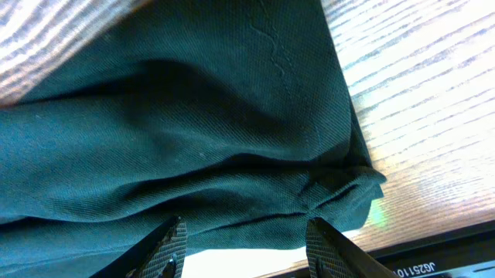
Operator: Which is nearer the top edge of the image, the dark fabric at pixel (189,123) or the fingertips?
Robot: the dark fabric at pixel (189,123)
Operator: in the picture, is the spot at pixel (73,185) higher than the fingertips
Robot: yes
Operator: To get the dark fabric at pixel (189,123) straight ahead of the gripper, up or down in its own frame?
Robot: up
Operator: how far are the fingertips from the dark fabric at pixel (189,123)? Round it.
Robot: ~5 cm
